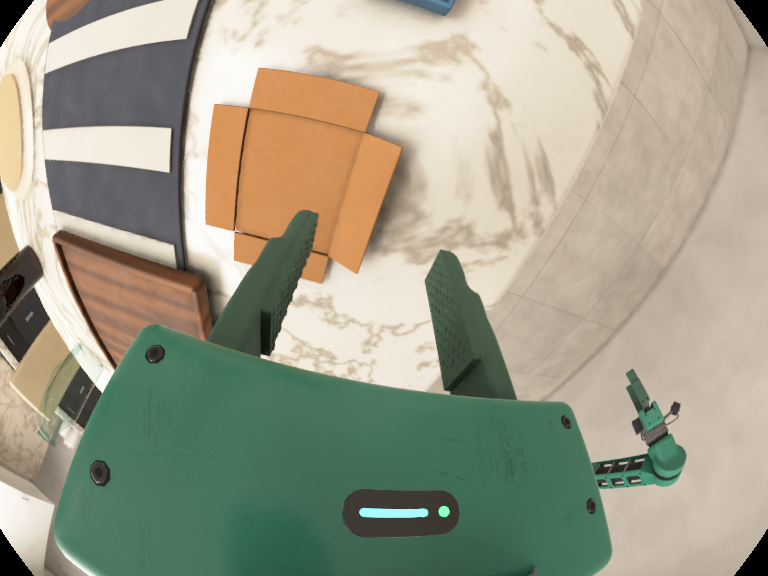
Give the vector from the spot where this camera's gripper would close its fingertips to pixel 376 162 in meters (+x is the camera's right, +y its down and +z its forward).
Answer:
(-0.001, -0.071, 0.050)

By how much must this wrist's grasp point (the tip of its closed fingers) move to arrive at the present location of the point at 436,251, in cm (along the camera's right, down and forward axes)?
(5.6, -1.1, 11.8)

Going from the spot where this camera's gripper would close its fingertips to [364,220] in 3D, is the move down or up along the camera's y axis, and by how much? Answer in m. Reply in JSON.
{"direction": "up", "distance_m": 0.031}

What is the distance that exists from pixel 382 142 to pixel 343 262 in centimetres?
11.4

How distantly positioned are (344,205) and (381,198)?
0.121 ft

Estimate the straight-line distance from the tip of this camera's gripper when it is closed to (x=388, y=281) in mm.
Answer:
142

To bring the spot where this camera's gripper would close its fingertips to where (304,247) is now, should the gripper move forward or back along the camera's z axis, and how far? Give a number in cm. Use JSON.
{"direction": "back", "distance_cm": 3.7}

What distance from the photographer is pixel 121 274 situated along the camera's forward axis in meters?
0.245

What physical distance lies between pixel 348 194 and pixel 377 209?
30mm

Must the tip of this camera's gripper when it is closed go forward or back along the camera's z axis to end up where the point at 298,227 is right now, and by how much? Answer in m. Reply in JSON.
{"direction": "back", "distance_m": 0.036}

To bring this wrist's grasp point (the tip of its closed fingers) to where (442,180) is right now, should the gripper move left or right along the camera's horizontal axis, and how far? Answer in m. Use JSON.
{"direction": "right", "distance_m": 0.055}

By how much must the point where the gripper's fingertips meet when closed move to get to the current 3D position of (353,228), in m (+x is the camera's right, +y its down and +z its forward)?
(-0.022, -0.026, 0.085)

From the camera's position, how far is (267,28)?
0.131 m

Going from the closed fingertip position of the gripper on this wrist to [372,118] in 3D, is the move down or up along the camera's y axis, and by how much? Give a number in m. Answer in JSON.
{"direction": "up", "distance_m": 0.109}

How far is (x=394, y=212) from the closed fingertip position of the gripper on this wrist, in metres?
0.104

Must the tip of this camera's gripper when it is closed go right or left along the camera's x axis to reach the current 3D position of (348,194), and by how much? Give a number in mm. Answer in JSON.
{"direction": "left", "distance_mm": 25}

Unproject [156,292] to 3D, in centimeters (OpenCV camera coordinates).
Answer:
(-29.0, 0.6, 26.4)

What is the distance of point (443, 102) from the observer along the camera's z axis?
17.7 cm

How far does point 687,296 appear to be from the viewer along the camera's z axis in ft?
3.179

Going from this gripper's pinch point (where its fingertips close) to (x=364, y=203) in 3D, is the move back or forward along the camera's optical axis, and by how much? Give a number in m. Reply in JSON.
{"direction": "forward", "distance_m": 0.070}
